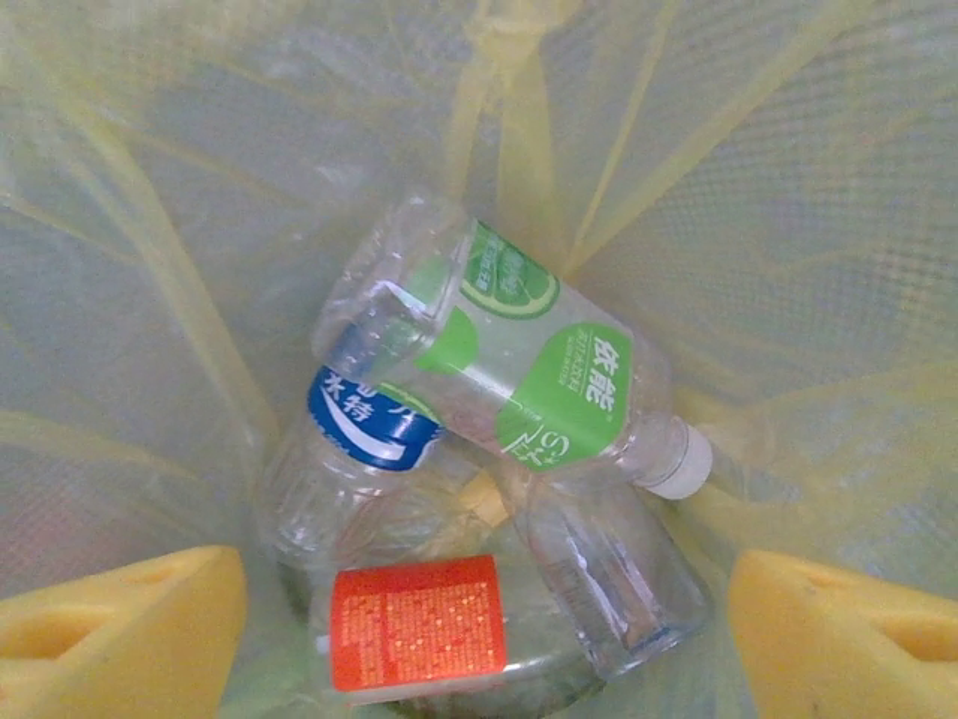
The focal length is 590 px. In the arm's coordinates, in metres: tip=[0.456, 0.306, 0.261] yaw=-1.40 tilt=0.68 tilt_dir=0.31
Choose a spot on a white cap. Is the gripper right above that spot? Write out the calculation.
White cap: at (687, 465)
Going straight down, the gripper lands at: (528, 517)
Error right in the image ≈ 0.062 m
Error up in the image ≈ 0.021 m
Image right, in the arm's axes = (cos(yaw), sin(yaw)) = (cos(-1.40), sin(-1.40)) = (0.170, -0.985)
Image up, in the arm's axes = (-sin(yaw), cos(yaw)) = (0.985, 0.170)
Move = error right × image right + error up × image up = 0.062 × (0.170, -0.985) + 0.021 × (0.985, 0.170) = (0.031, -0.057) m
Target = tip + move = (0.456, 0.306) + (0.031, -0.057) = (0.487, 0.249) m
Distance to move = √(0.031² + (-0.057)²) = 0.065 m
Lined up (within 0.02 m)? 0.065 ≥ 0.02, so no
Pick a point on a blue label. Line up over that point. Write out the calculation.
Blue label: at (359, 420)
Going straight down, the gripper lands at: (528, 517)
Error right in the image ≈ -0.067 m
Error up in the image ≈ 0.039 m
Image right, in the arm's axes = (cos(yaw), sin(yaw)) = (cos(-1.40), sin(-1.40)) = (0.170, -0.985)
Image up, in the arm's axes = (-sin(yaw), cos(yaw)) = (0.985, 0.170)
Move = error right × image right + error up × image up = -0.067 × (0.170, -0.985) + 0.039 × (0.985, 0.170) = (0.027, 0.073) m
Target = tip + move = (0.456, 0.306) + (0.027, 0.073) = (0.483, 0.379) m
Distance to move = √(0.027² + 0.073²) = 0.078 m
Lined up to begin with (within 0.02 m)? 0.078 ≥ 0.02, so no
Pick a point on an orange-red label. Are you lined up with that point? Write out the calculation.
Orange-red label: at (412, 623)
Going straight down, the gripper lands at: (528, 517)
Error right in the image ≈ -0.052 m
Error up in the image ≈ -0.046 m
Image right, in the arm's axes = (cos(yaw), sin(yaw)) = (cos(-1.40), sin(-1.40)) = (0.170, -0.985)
Image up, in the arm's axes = (-sin(yaw), cos(yaw)) = (0.985, 0.170)
Move = error right × image right + error up × image up = -0.052 × (0.170, -0.985) + (-0.046) × (0.985, 0.170) = (-0.054, 0.043) m
Target = tip + move = (0.456, 0.306) + (-0.054, 0.043) = (0.402, 0.349) m
Distance to move = √((-0.054)² + 0.043²) = 0.069 m
Lined up (within 0.02 m)? 0.069 ≥ 0.02, so no
